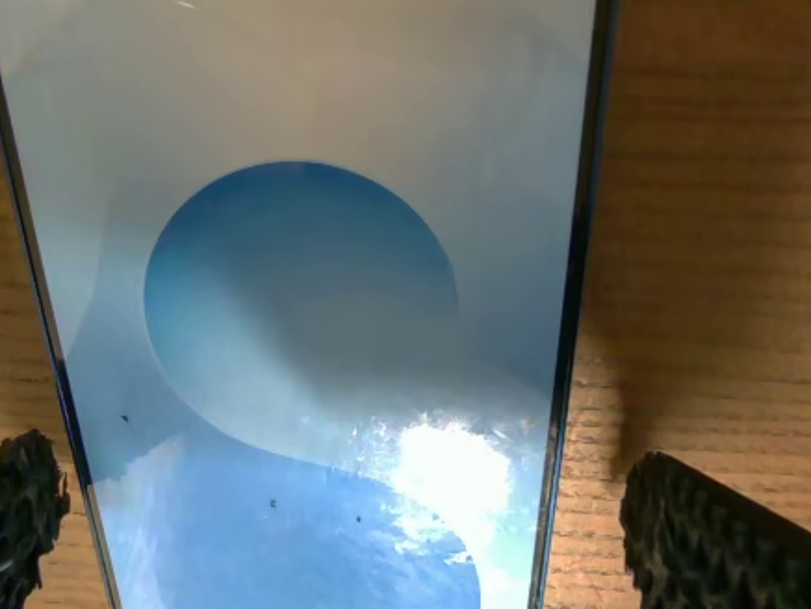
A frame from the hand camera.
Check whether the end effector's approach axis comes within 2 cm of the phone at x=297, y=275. No.
